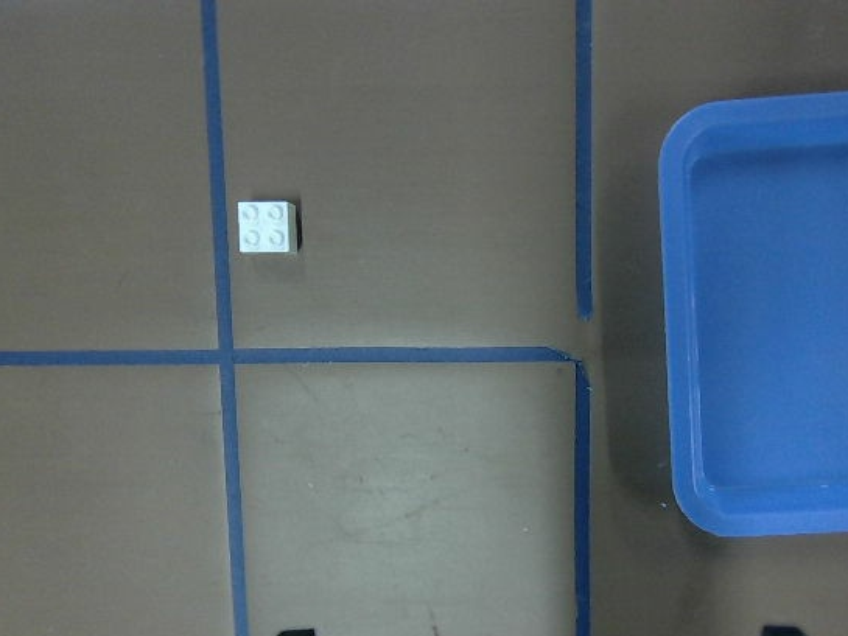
Which border of the frame, left or right, lies furthest from the blue tray at (822,213)?

left

To close up the packing gap between the gripper and the white block at (266,224), which direction should the white block at (266,224) be pushed, as seen from the camera, left or right?

right

To centre the blue tray at (822,213) in the photo, should the blue tray at (822,213) be slid left or right, as seen from the camera?

left

